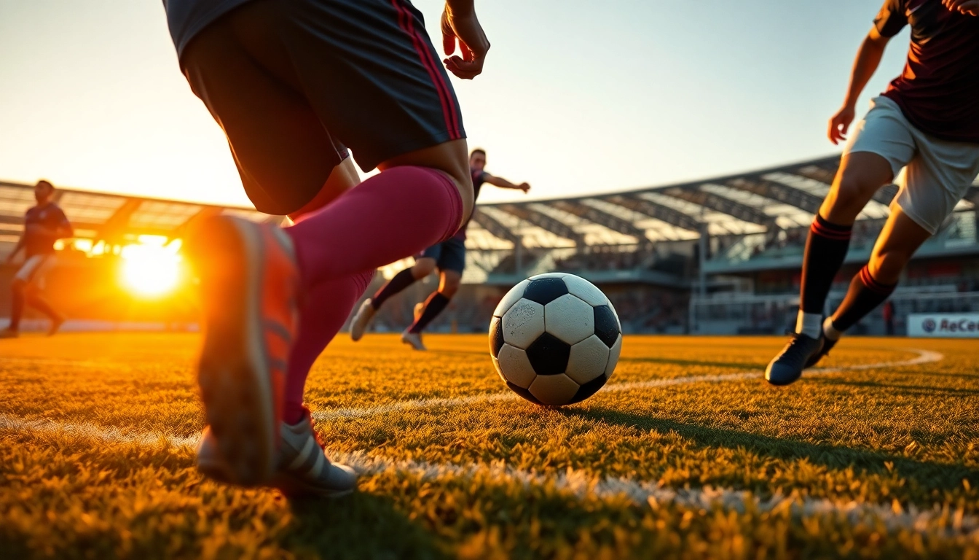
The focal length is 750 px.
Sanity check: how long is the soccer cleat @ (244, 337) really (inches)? 10.7
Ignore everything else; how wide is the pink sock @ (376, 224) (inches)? 4.0
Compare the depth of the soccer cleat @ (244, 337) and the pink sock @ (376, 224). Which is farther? pink sock
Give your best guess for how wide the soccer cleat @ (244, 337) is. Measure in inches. 3.6
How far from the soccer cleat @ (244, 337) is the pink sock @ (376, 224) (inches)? 8.8
